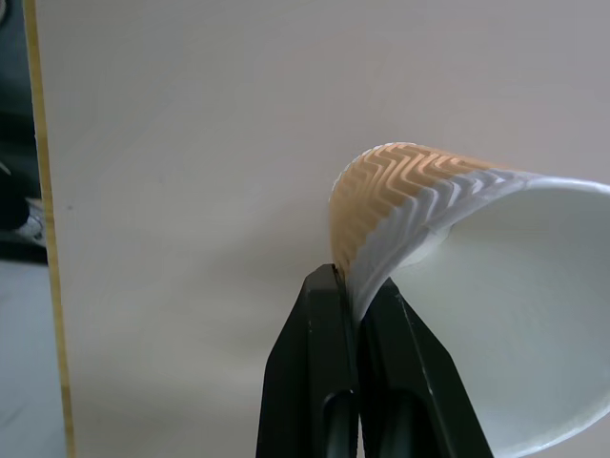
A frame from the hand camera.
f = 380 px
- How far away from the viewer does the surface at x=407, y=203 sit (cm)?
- 7.5 cm.
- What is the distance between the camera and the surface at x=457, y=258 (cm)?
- 13.2 cm.
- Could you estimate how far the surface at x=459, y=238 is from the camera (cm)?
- 13.4 cm.
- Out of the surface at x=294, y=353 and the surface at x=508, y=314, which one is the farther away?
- The surface at x=508, y=314.
